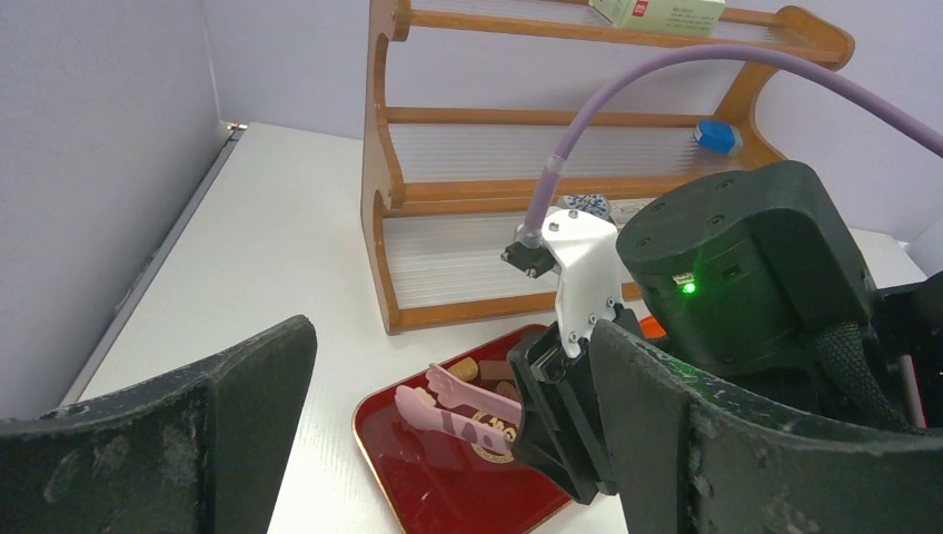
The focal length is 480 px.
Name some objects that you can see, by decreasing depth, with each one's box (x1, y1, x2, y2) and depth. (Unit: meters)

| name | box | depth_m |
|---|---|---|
| blue sponge | [694, 120, 743, 156] | 0.594 |
| wooden shelf rack | [361, 0, 854, 333] | 0.444 |
| pink tongs | [395, 364, 522, 455] | 0.425 |
| red tray | [354, 325, 570, 534] | 0.414 |

